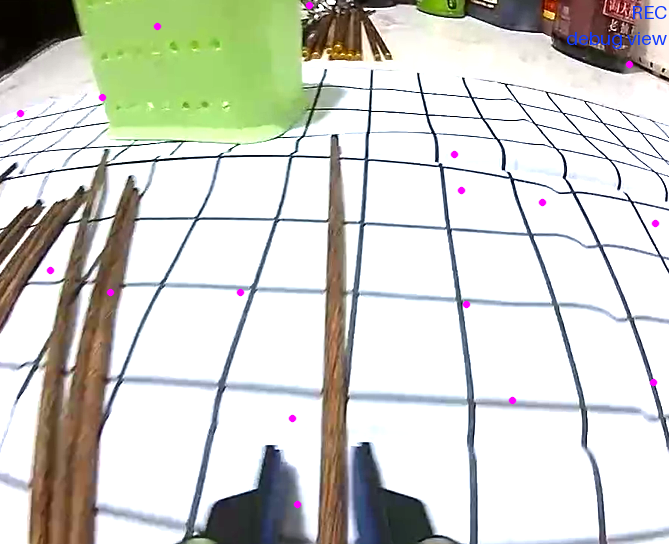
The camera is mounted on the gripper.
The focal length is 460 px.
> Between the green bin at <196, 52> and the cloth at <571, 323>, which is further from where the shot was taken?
The green bin.
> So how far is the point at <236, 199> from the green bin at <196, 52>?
4.0 inches.
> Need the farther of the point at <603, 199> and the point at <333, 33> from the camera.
The point at <333, 33>.
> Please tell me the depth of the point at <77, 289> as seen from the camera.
7.1 inches.
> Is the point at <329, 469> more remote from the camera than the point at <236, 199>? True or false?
False.
